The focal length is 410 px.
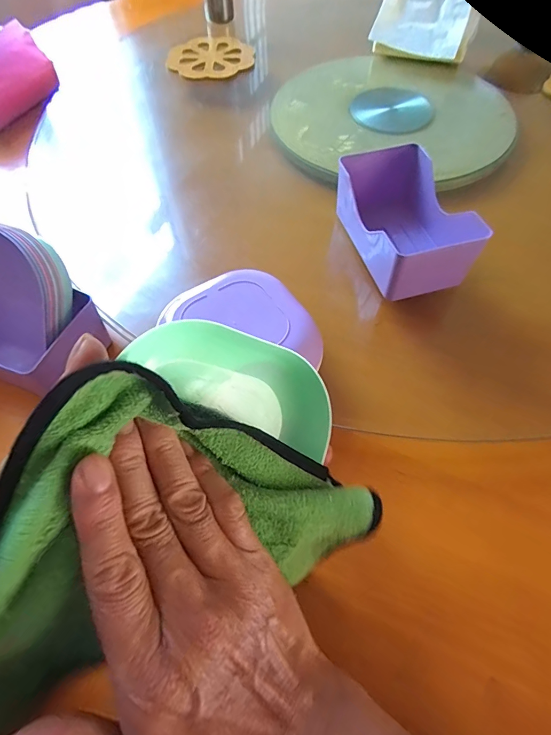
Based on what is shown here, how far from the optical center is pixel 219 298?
1.143 feet

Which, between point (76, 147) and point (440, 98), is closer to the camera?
point (440, 98)

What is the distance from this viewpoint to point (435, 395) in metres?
0.368

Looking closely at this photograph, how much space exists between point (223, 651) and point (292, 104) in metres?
0.645

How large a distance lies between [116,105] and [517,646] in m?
1.717

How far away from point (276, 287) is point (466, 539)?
0.825 feet

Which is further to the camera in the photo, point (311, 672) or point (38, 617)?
point (311, 672)

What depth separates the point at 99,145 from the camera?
1457 mm

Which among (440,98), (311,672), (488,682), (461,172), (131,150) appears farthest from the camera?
(131,150)

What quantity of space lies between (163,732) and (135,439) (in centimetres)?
11.2

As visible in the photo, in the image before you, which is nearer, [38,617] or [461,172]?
[38,617]

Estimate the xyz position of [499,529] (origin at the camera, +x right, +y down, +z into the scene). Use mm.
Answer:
(174, 125, 315)

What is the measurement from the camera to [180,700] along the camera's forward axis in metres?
0.153

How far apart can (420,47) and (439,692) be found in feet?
2.525

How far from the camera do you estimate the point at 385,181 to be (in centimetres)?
42.4

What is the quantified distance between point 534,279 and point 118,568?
1.513 ft

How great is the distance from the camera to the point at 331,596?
290 millimetres

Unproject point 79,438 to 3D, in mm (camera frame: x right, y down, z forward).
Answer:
(-80, 29, 165)

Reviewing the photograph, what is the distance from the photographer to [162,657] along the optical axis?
0.157 metres

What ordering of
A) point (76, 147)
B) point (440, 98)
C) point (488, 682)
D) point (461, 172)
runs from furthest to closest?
point (76, 147)
point (440, 98)
point (461, 172)
point (488, 682)

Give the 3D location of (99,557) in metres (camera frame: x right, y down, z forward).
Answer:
(-0.069, 0.074, 0.159)

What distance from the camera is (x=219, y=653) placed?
0.543 ft

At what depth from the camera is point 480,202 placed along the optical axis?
0.472m
